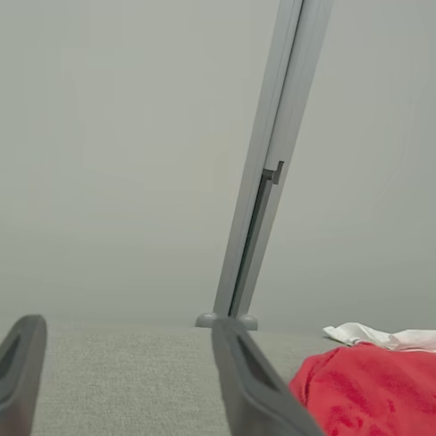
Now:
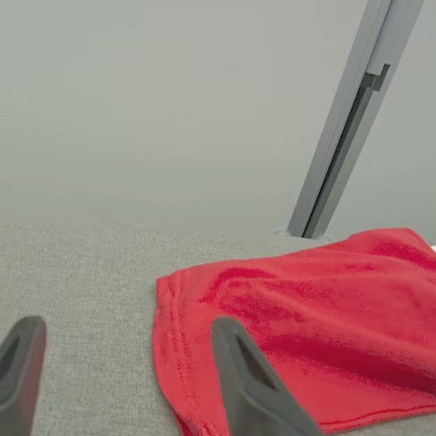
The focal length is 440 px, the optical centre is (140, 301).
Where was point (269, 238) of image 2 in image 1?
[183, 334]
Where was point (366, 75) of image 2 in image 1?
[265, 171]
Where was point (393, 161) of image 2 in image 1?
[300, 243]
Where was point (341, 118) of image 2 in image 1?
[248, 209]
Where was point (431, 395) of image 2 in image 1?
out of view
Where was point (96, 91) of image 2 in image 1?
[16, 196]
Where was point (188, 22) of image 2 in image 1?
[98, 133]
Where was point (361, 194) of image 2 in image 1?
[276, 274]
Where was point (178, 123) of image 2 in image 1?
[98, 221]
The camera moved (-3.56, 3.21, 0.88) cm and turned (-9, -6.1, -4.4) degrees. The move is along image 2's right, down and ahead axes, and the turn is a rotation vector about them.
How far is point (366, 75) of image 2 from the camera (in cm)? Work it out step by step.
In image 1: (265, 171)
Lens distortion: too large to triangulate
Estimated depth ≈ 60.2 cm
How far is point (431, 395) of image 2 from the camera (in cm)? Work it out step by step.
In image 1: out of view, so can't triangulate
Estimated depth ≈ 24.1 cm
